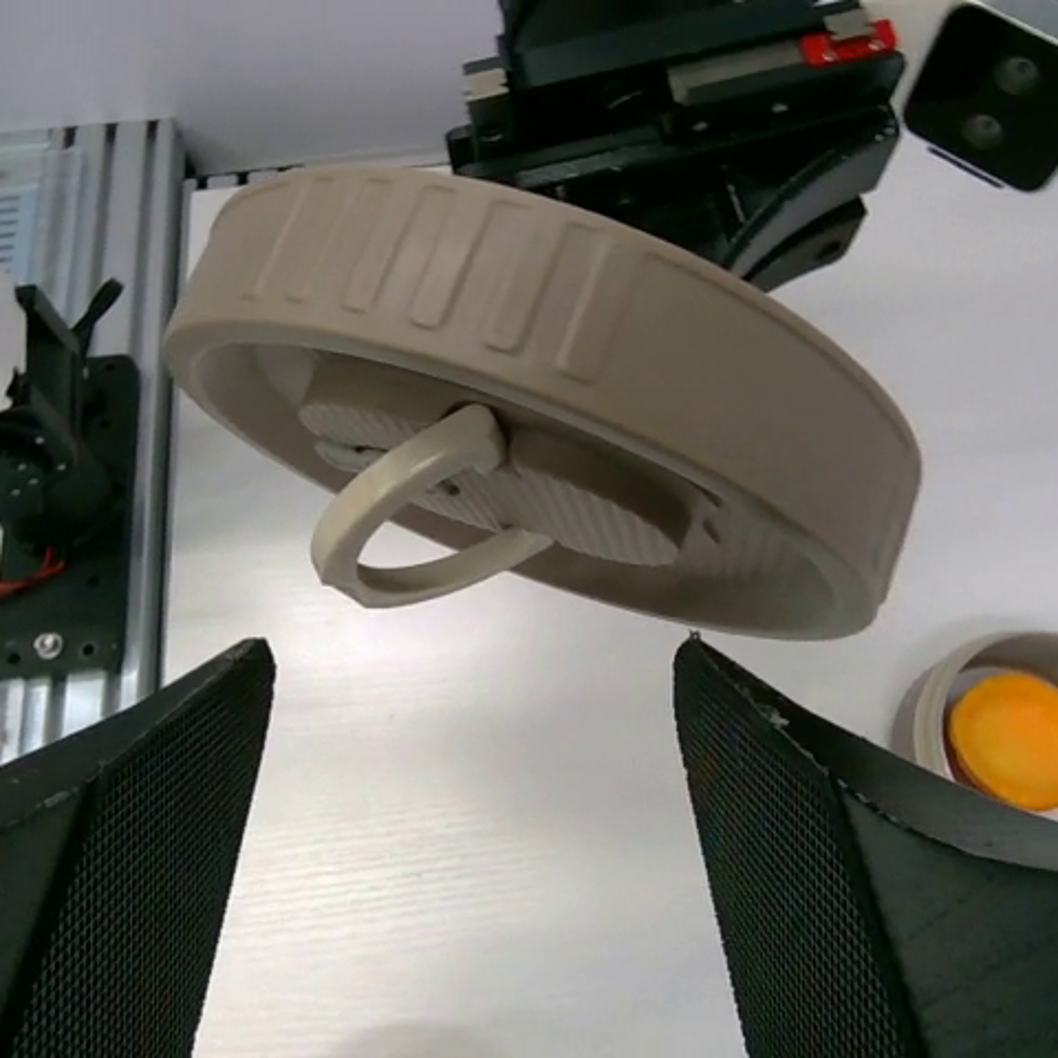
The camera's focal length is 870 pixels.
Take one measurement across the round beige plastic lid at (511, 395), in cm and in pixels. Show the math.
True size: about 10.3 cm
Edge pixels: (173, 370), (907, 426)
Size in the image = sqrt((907 - 173)^2 + (426 - 370)^2) = 736 px
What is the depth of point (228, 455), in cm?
50.9
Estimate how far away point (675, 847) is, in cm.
41.5
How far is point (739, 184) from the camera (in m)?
0.196
